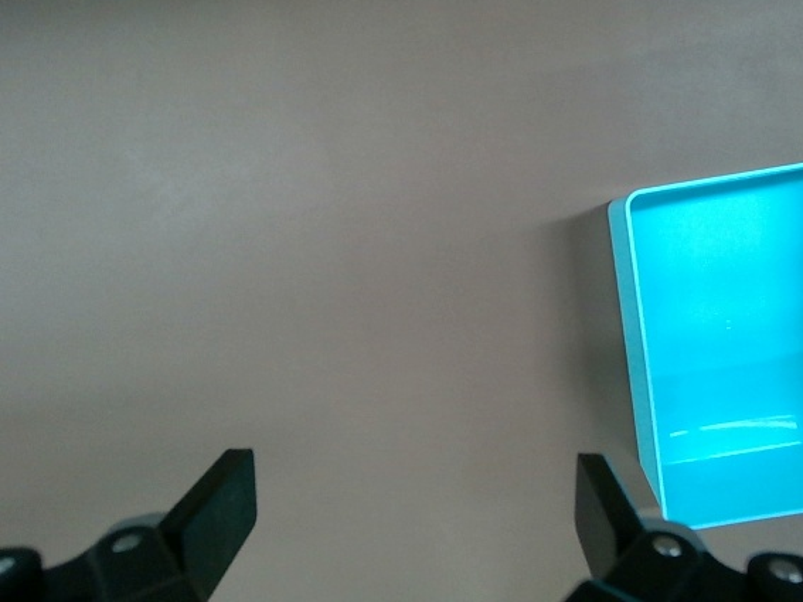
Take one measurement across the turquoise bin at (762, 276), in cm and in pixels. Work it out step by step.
Physical size ≈ 33.7 cm
Edges: (754, 172), (798, 512)
Size in the image = √((798 - 754)² + (512 - 172)²) = 343 px
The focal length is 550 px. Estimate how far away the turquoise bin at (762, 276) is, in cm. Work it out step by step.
Distance = focal length × physical size / size in the image = 550 × 33.7 / 343 = 54.0 cm
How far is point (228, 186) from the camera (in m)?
0.58
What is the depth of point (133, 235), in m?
0.58
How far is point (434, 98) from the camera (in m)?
0.56
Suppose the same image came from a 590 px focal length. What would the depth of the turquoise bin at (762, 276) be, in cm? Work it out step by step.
Distance = focal length × physical size / size in the image = 590 × 33.7 / 343 = 58.0 cm
